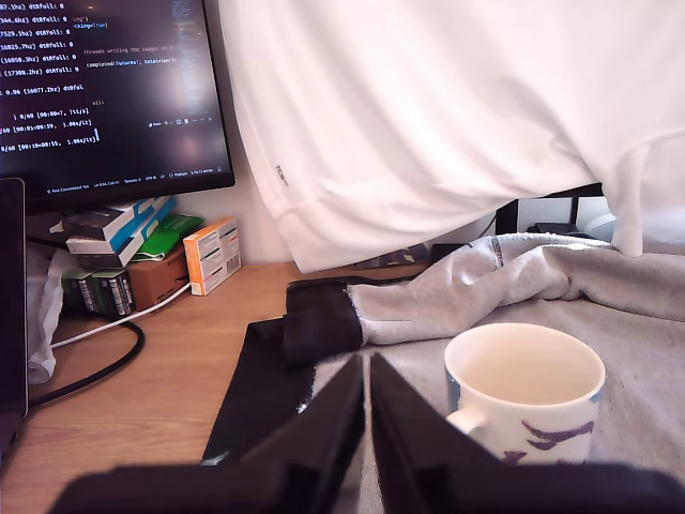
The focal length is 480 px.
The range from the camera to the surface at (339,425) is 92 millimetres.
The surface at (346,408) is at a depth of 98 millimetres.
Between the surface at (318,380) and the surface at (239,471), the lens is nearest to the surface at (239,471).
